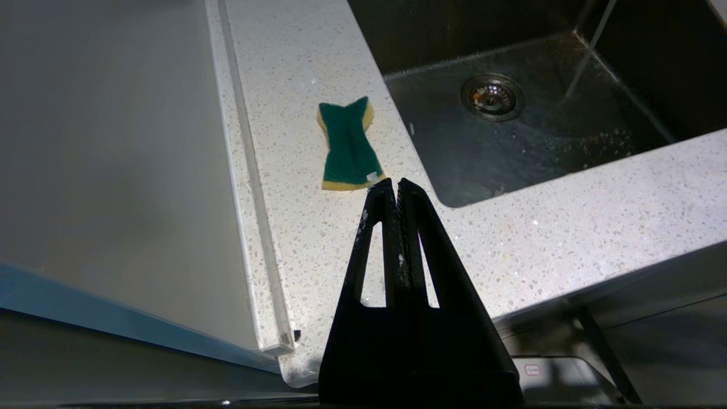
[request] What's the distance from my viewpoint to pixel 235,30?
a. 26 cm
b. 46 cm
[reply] b
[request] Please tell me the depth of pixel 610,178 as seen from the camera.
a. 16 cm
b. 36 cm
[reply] b
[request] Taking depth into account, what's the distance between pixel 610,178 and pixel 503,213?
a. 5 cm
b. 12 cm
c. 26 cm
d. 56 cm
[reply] b
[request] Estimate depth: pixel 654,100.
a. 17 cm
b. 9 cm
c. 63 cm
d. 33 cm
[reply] c
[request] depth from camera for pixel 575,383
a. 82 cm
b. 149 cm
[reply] a
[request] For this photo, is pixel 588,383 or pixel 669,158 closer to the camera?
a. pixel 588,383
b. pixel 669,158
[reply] b
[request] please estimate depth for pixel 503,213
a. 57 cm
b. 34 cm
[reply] b
